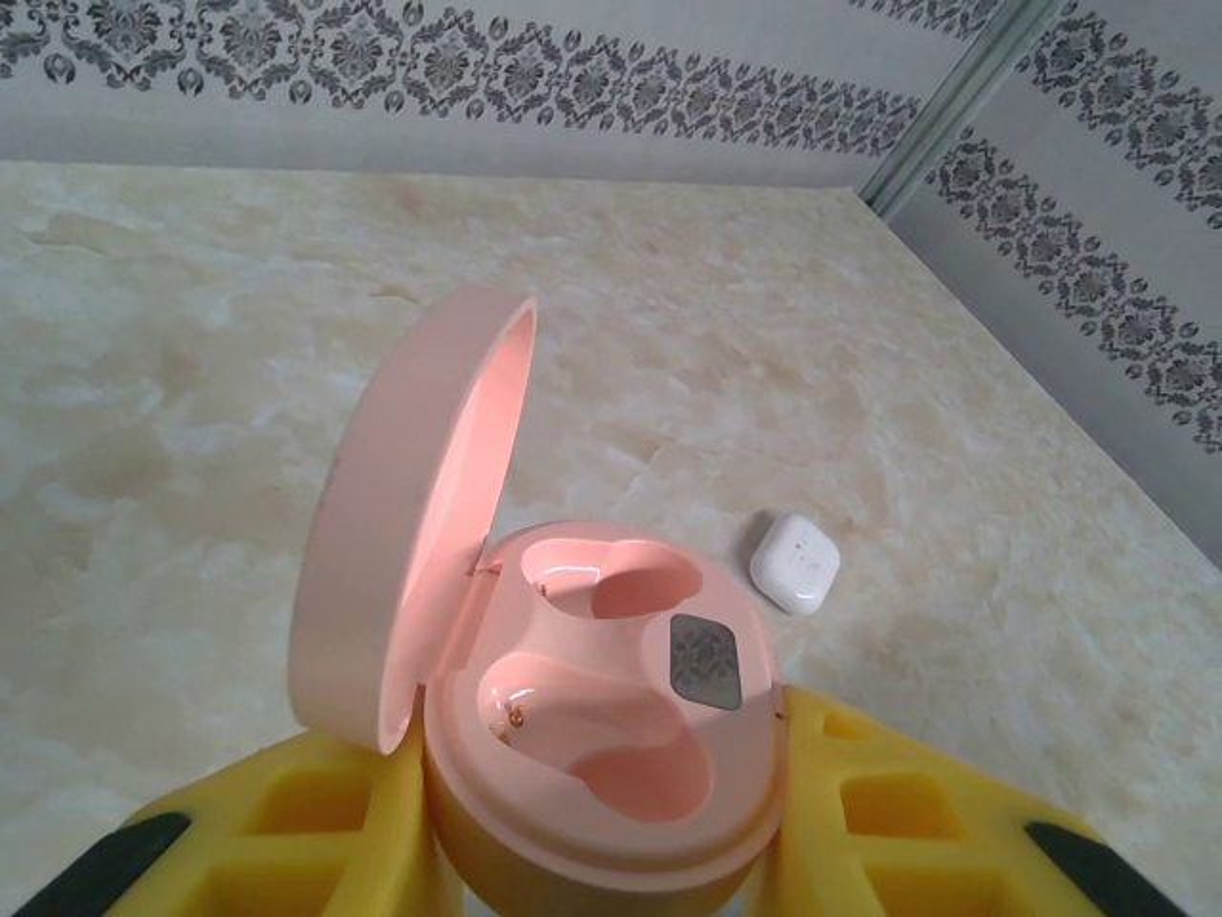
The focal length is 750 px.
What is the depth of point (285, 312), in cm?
39.3
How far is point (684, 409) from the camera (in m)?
0.478
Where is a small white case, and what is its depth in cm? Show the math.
Position in the image: (795, 562)
Opposite edges: (760, 543), (829, 584)
Size in the image = √((829 - 760)² + (584 - 543)²) = 80 px
Actual size ≈ 4.3 cm
Depth = focal length × actual size / size in the image = 750 × 4.3 / 80 = 40.3 cm
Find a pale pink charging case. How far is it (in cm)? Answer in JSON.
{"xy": [592, 663], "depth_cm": 8.4}
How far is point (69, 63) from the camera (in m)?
0.373
